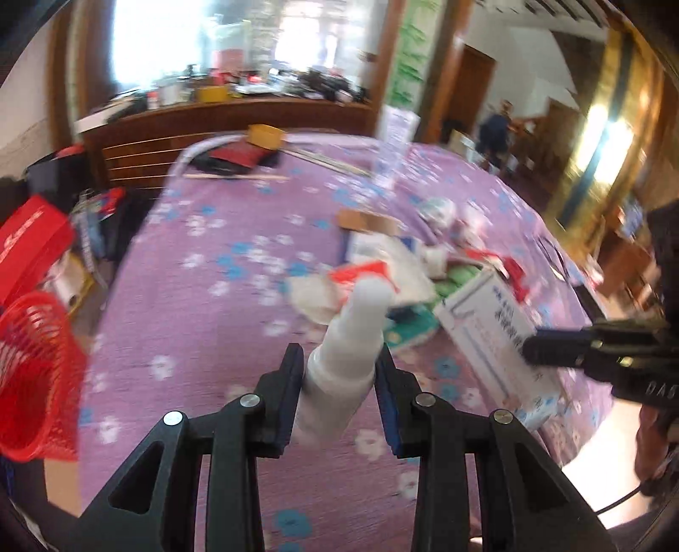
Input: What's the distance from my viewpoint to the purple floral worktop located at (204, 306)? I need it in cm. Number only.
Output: 24.3
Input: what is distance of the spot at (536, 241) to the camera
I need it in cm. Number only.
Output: 46.5
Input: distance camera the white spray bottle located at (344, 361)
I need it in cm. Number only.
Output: 10.1
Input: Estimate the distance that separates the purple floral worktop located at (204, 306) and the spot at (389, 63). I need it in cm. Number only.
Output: 96.8
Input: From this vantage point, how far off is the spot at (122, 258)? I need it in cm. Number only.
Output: 67.4
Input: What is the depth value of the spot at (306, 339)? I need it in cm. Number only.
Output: 24.0
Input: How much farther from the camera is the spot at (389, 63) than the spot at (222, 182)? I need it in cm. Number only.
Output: 26.1
